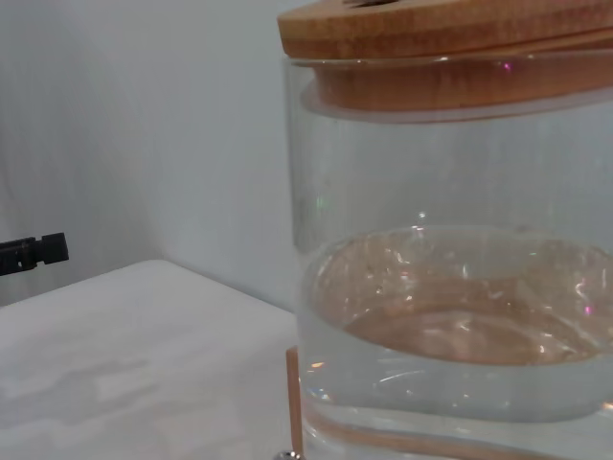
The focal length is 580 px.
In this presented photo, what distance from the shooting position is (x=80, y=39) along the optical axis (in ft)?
2.873

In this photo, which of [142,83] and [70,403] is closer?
[70,403]

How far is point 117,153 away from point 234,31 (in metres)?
0.343

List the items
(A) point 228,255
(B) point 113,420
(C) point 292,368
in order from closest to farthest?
(C) point 292,368 → (B) point 113,420 → (A) point 228,255

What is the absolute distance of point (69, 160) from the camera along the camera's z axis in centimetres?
100.9

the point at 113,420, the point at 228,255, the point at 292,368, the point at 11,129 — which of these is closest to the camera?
the point at 292,368

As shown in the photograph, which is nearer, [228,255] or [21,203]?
[228,255]

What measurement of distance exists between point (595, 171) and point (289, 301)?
0.408m

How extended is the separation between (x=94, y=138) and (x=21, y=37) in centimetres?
24.4

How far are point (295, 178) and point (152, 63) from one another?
0.285 metres

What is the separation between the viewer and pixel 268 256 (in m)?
0.730

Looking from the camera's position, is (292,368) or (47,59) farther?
(47,59)

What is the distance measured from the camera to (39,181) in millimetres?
1109

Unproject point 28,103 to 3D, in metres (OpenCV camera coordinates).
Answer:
(-0.510, -0.230, 1.050)

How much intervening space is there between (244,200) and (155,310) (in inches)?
7.40

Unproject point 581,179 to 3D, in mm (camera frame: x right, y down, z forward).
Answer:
(193, -37, 421)

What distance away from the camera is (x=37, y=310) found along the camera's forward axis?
0.777 metres

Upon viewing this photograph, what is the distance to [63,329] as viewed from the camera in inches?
28.62

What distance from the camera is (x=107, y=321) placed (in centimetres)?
73.7

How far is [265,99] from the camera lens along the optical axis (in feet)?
2.136

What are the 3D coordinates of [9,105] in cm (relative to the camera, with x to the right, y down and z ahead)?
(-57.4, -23.7, 110.6)

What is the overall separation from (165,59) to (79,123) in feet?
0.900

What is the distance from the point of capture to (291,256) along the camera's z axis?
70.0 centimetres
